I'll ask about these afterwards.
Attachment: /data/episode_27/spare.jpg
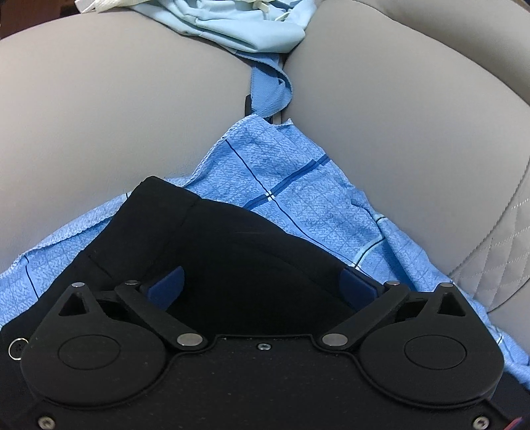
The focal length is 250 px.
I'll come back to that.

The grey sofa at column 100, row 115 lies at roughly 15.7 centimetres from the camera.
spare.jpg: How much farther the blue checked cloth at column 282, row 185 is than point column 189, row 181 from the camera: 3.5 centimetres.
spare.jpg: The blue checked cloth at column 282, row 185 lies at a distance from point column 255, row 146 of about 4.5 centimetres.
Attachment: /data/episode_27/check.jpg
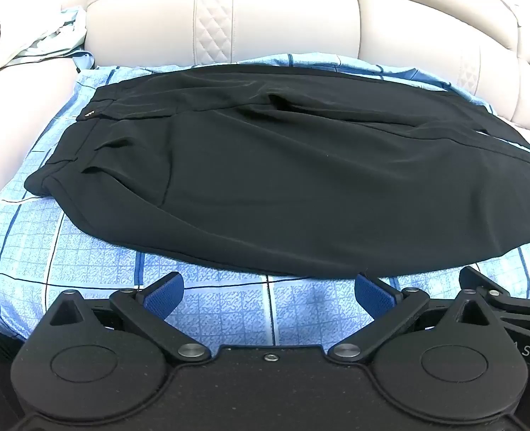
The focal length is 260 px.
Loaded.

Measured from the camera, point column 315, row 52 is 47.9 centimetres away.
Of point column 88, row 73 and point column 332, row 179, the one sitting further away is point column 88, row 73.
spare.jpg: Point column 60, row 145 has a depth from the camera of 13.6 centimetres.
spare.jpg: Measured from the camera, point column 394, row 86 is 20.7 centimetres away.
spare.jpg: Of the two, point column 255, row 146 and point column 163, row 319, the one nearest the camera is point column 163, row 319.
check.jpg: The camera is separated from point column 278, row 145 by 26.2 centimetres.
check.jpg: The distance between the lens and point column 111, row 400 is 3.8 centimetres.
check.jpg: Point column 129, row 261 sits 20.8 centimetres from the camera.
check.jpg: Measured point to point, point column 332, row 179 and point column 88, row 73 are 53.5 centimetres apart.
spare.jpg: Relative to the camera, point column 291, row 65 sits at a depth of 27.8 centimetres.
